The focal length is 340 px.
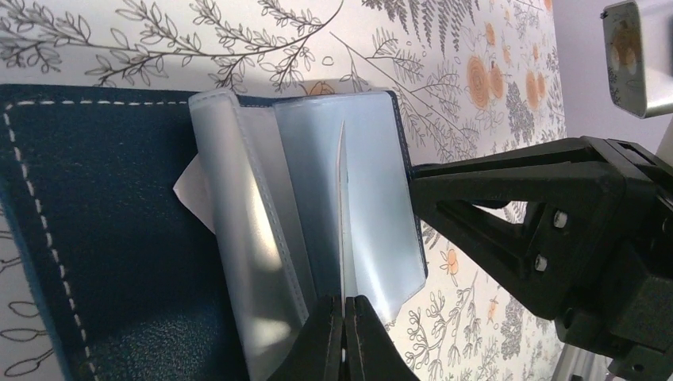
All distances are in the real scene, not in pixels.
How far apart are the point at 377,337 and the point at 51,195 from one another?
8.1 cm

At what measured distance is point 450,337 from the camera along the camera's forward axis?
0.699 ft

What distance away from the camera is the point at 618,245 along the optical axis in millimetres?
123

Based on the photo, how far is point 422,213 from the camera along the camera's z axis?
166mm

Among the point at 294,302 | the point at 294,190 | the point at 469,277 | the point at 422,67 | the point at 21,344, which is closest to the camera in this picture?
the point at 21,344

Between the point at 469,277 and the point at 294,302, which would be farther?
the point at 469,277

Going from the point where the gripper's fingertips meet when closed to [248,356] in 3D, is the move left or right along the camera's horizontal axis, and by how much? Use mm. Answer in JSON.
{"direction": "left", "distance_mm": 30}

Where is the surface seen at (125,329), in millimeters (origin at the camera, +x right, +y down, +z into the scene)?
(-56, 37, 89)

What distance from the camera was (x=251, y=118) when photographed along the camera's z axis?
0.12 m

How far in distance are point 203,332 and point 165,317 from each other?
1.3 centimetres

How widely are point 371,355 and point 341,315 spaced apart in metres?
0.02

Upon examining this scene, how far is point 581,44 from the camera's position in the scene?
0.50 meters

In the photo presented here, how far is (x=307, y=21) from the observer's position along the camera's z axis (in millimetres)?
140

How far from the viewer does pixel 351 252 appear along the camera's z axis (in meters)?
0.14

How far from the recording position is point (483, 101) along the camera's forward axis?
0.27m

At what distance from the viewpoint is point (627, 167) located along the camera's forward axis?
128 mm

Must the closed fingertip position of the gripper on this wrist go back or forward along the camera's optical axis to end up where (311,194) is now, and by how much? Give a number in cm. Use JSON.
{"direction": "forward", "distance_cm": 3.4}

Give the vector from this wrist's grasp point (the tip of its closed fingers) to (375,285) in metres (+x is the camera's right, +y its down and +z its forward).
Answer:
(0.014, 0.006, 0.050)

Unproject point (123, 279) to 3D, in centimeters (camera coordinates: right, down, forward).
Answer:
(-5.7, 2.4, 9.0)

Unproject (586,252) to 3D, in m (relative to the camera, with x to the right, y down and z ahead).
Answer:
(0.093, 0.023, 0.127)

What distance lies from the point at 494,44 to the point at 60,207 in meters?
0.32

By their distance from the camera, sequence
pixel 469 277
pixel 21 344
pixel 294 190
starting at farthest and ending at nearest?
pixel 469 277, pixel 294 190, pixel 21 344

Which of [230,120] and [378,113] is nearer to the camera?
[230,120]

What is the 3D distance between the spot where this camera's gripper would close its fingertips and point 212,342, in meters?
0.04

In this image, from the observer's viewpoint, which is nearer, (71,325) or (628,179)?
(71,325)

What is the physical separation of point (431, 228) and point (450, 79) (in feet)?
0.34

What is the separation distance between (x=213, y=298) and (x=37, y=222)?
0.162 ft
